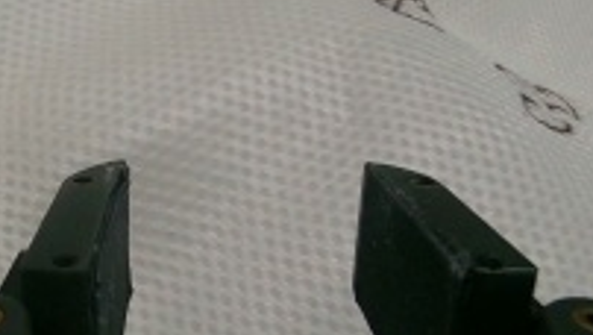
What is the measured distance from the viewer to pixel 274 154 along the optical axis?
18.2 cm

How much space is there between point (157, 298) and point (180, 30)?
84 millimetres

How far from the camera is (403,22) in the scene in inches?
9.12

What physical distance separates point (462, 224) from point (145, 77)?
11.6 cm

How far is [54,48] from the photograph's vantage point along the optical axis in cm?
18.0

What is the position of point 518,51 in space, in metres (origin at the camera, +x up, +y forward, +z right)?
(0.045, 0.274, 0.085)

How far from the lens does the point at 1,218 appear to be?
0.500 feet

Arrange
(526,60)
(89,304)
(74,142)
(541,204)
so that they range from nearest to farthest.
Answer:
(89,304)
(74,142)
(541,204)
(526,60)

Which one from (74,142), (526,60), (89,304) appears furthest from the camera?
(526,60)

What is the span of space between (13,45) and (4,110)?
2.2cm

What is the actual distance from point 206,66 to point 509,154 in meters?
0.098

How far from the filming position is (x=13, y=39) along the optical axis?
176 millimetres

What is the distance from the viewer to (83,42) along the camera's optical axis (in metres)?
0.184

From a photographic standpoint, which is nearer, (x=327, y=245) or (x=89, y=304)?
(x=89, y=304)

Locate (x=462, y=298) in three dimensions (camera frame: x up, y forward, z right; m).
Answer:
(-0.016, 0.082, 0.020)

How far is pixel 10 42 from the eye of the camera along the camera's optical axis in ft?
0.576

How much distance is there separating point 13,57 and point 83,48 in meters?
0.020

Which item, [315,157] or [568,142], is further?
[568,142]

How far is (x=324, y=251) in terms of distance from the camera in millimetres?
176

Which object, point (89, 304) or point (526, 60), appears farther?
point (526, 60)

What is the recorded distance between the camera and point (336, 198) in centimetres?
18.3

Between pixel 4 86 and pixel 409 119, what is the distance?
0.392 ft

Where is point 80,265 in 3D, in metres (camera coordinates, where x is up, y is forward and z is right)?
(-0.012, 0.075, -0.026)
